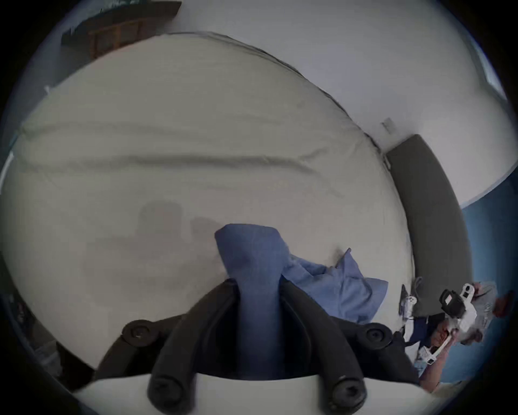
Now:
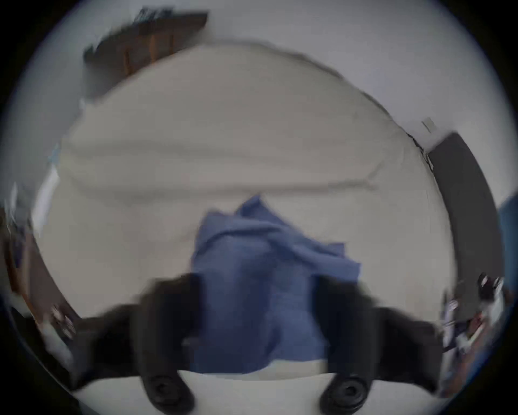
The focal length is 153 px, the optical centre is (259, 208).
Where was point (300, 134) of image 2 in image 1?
[224, 109]
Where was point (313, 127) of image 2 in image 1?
[243, 104]
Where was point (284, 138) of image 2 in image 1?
[203, 111]
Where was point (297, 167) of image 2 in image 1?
[208, 139]
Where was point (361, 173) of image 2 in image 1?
[294, 154]
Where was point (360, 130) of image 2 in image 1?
[304, 116]
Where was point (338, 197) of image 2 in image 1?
[256, 175]
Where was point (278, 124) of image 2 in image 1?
[202, 98]
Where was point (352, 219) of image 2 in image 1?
[272, 200]
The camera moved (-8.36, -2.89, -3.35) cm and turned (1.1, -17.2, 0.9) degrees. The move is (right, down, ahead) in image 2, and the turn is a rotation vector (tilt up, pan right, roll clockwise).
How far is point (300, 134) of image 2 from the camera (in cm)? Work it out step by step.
Same point in image 1: (224, 109)
Lens distortion: too large to triangulate
Depth ≈ 30.9 cm
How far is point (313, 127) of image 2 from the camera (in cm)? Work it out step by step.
Same point in image 1: (243, 104)
Lens distortion: too large to triangulate
Depth ≈ 33.7 cm
